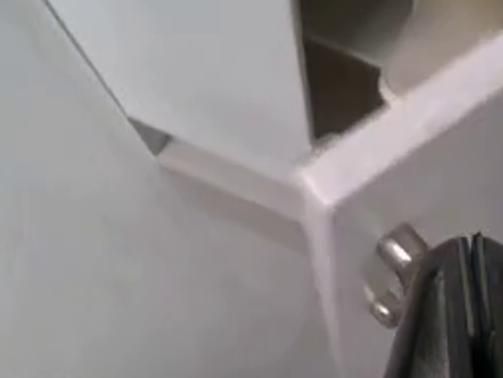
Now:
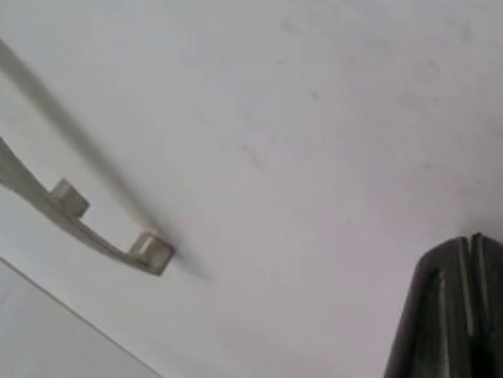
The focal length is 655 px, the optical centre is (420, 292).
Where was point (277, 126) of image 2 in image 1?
out of view
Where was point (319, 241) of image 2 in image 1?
out of view
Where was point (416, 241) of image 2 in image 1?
out of view
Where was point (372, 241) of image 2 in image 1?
out of view
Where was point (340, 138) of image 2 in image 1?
out of view
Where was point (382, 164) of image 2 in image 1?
out of view
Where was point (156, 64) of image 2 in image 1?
out of view
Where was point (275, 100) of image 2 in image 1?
out of view
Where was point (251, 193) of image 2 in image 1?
out of view
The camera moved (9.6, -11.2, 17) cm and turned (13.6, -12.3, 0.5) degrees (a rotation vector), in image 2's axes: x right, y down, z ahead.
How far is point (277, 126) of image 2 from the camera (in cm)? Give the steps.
Match in image 1: out of view, so can't triangulate
Depth ≈ 17.2 cm
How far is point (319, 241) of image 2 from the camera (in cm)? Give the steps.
Match in image 1: out of view, so can't triangulate
Depth ≈ 22.4 cm
